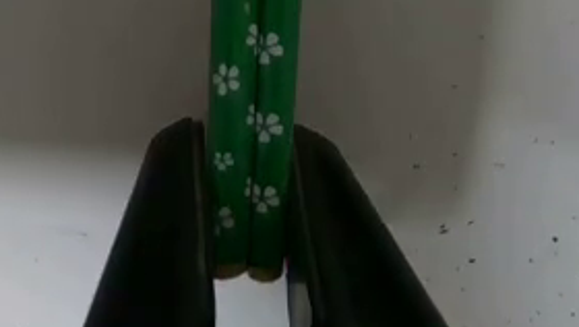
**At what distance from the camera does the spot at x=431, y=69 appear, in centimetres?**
It's roughly 16.2 centimetres from the lens.

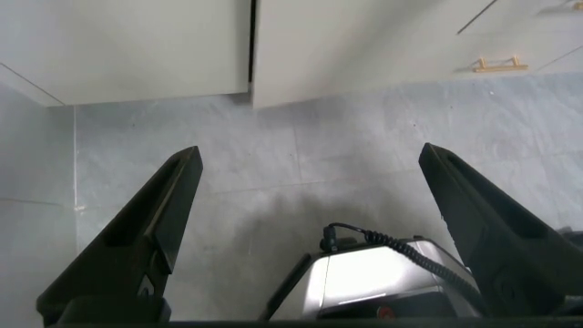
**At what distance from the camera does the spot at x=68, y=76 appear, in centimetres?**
It's roughly 54.4 centimetres from the lens.

